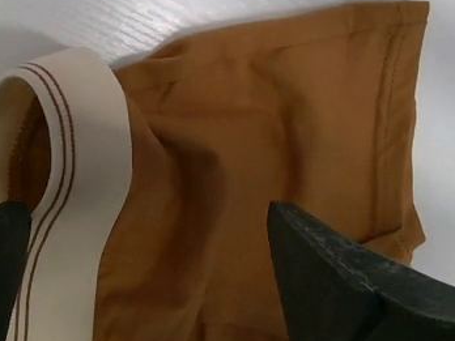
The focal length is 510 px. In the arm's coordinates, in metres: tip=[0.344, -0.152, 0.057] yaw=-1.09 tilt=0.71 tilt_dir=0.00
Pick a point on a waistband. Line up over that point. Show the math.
Waistband: pixel (79, 149)
Going straight down, the gripper lands at: (106, 168)
Error right in the image: about -0.017 m
Error up in the image: about 0.017 m
Image right, in the arm's axes = (cos(yaw), sin(yaw)) = (cos(-1.09), sin(-1.09)) = (0.462, -0.887)
Image up, in the arm's axes = (-sin(yaw), cos(yaw)) = (0.887, 0.462)
Move = error right * image right + error up * image up = -0.017 * (0.462, -0.887) + 0.017 * (0.887, 0.462) = (0.007, 0.023) m
Goal = tip + move = (0.344, -0.152) + (0.007, 0.023) = (0.351, -0.129) m
Length of the move = sqrt(0.007^2 + 0.023^2) = 0.024 m
Lined up before the move (within 0.02 m)? 0.024 >= 0.02, so no
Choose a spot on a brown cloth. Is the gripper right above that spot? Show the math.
Brown cloth: pixel (268, 174)
Going straight down, the gripper lands at: (106, 168)
Error right in the image: about 0.068 m
Error up in the image: about -0.011 m
Image right, in the arm's axes = (cos(yaw), sin(yaw)) = (cos(-1.09), sin(-1.09)) = (0.462, -0.887)
Image up, in the arm's axes = (-sin(yaw), cos(yaw)) = (0.887, 0.462)
Move = error right * image right + error up * image up = 0.068 * (0.462, -0.887) + (-0.011) * (0.887, 0.462) = (0.022, -0.065) m
Goal = tip + move = (0.344, -0.152) + (0.022, -0.065) = (0.366, -0.217) m
Length of the move = sqrt(0.022^2 + (-0.065)^2) = 0.069 m
Lined up (within 0.02 m)? 0.069 >= 0.02, so no
